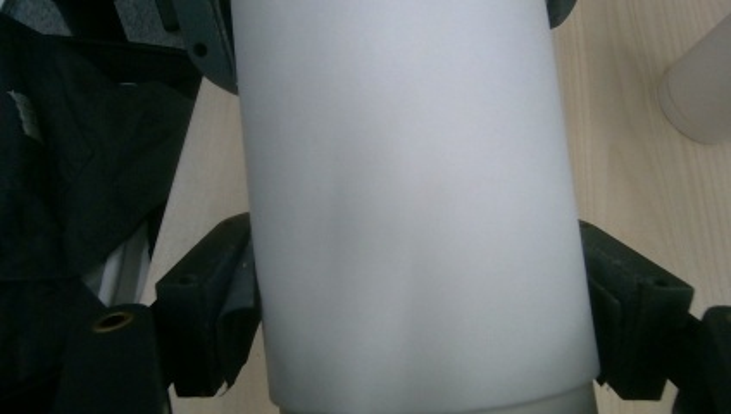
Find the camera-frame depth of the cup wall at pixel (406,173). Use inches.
2.4 inches from the camera.

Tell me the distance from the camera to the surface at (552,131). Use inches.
Depth: 2.8 inches.

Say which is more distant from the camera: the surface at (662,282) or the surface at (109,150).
The surface at (109,150).

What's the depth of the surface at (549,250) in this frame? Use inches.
Approximately 2.6 inches.

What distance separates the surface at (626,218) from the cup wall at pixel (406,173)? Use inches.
The distance is about 8.5 inches.

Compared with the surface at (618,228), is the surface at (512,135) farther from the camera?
no

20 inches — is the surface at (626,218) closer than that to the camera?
yes

